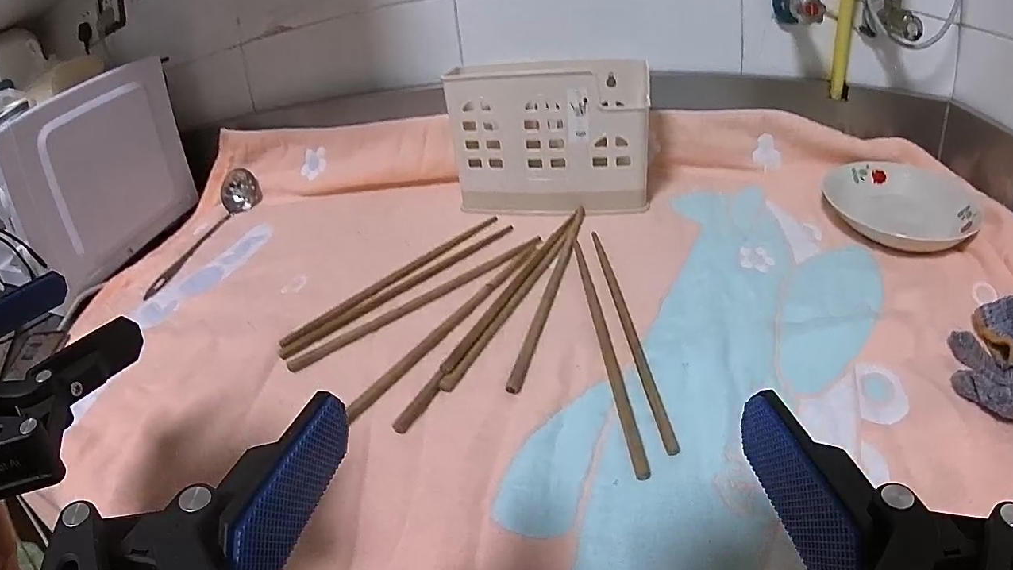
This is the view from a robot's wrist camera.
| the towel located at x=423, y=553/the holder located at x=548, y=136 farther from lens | holder |
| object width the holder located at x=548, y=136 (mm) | 187 |
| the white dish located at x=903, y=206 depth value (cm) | 42.2 |
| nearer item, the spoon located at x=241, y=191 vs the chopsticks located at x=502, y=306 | chopsticks |
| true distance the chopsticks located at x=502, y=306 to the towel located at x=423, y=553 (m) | 0.192 |
